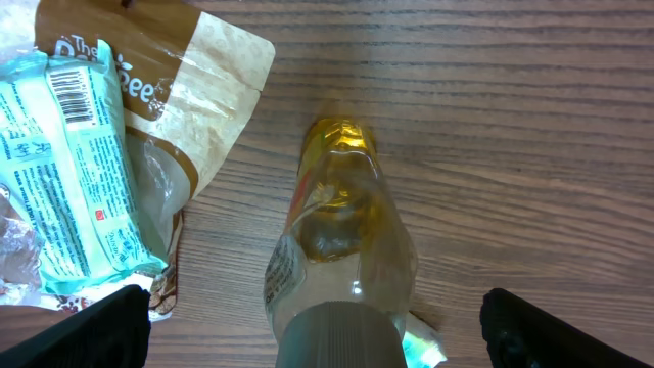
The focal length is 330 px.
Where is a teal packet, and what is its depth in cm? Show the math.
Pixel: (66, 178)
Opposite edges: (37, 52), (96, 284)
Span in the image = √((96 - 37)² + (284 - 52)²) = 239 px
True span ≈ 12.3 cm
Distance from the camera = focal length × true span / span in the image = 330 × 12.3 / 239 = 17.0 cm
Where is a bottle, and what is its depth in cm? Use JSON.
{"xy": [341, 266], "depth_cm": 8.4}
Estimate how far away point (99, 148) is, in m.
0.164
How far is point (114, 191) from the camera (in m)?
0.168
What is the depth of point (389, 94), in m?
0.195
